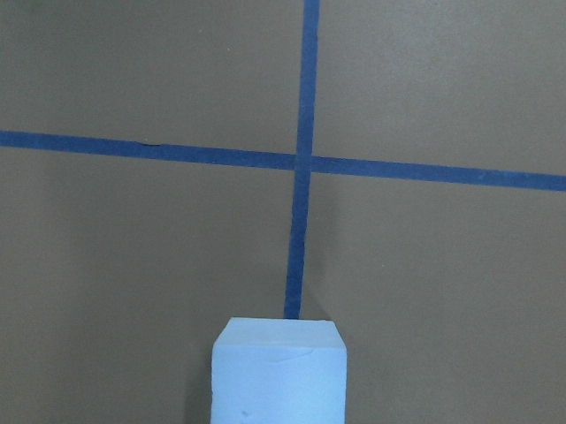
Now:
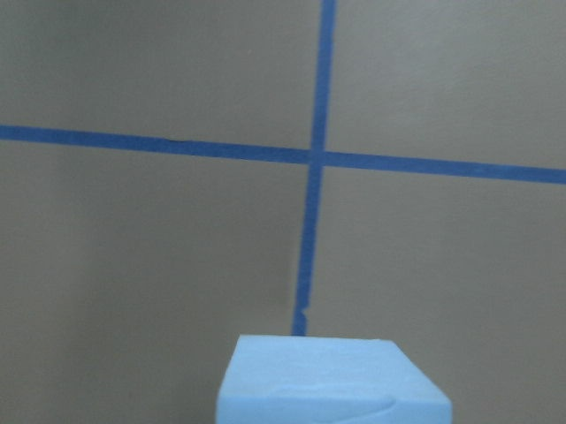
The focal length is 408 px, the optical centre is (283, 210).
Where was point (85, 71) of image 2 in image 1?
[51, 69]
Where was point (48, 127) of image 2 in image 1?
[10, 130]
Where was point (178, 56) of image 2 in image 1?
[152, 53]
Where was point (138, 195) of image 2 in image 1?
[108, 204]
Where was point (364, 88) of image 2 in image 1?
[355, 87]
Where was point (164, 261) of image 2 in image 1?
[137, 276]
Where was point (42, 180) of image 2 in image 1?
[3, 188]
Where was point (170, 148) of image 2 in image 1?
[143, 153]
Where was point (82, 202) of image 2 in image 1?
[47, 212]
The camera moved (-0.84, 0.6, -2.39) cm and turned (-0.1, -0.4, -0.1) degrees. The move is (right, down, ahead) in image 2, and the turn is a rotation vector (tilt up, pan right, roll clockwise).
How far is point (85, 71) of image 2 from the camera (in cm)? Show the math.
Match in image 1: (51, 69)
Lens distortion: small
Without the rotation = (51, 69) rotated by (0.1, 0.4, 0.1) degrees = (55, 68)
Parallax in x = 55 - 85 = -30 px
Pixels from centre = 55 - 283 = -228 px
Depth = (focal length * move right - pixels from centre * move ahead) / parallax = (408 * (-0.84) - (-228) * (-2.39)) / (-30) = (-342.72 - 544.92) / (-30) = -887.64 / (-30) = 29.6 cm
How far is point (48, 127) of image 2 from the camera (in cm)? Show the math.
Match in image 1: (10, 130)
Lens distortion: small
Without the rotation = (10, 130) rotated by (0.1, 0.4, 0.1) degrees = (14, 129)
Parallax in x = 14 - 48 = -34 px
Pixels from centre = 14 - 283 = -269 px
Depth = (focal length * move right - pixels from centre * move ahead) / parallax = (408 * (-0.84) - (-269) * (-2.39)) / (-34) = (-342.72 - 642.91) / (-34) = -985.63 / (-34) = 29.0 cm
